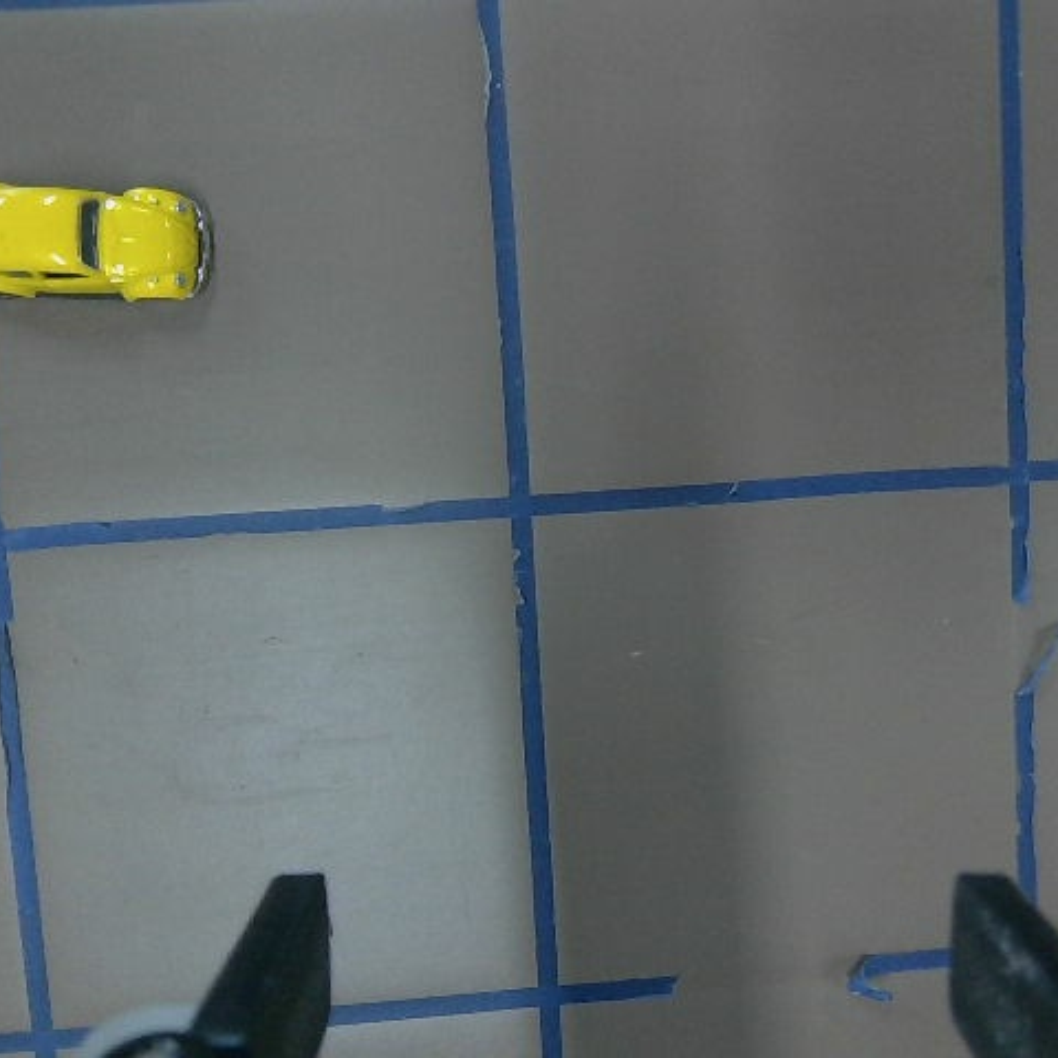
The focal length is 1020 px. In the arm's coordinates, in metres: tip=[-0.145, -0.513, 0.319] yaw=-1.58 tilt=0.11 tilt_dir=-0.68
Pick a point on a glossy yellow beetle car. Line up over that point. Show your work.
Glossy yellow beetle car: at (9, 241)
Spot straight below the gripper: (537, 637)
Error right in the image ~ -0.221 m
Error up in the image ~ 0.179 m
Image right, in the arm's axes = (cos(yaw), sin(yaw)) = (cos(-1.58), sin(-1.58)) = (-0.009, -1.000)
Image up, in the arm's axes = (-sin(yaw), cos(yaw)) = (1.000, -0.009)
Move = error right * image right + error up * image up = -0.221 * (-0.009, -1.000) + 0.179 * (1.000, -0.009) = (0.181, 0.219) m
Goal = tip + move = (-0.145, -0.513) + (0.181, 0.219) = (0.036, -0.294) m
Length of the move = sqrt(0.181**2 + 0.219**2) = 0.284 m
Lined up already (within 0.02 m)? 0.284 >= 0.02, so no
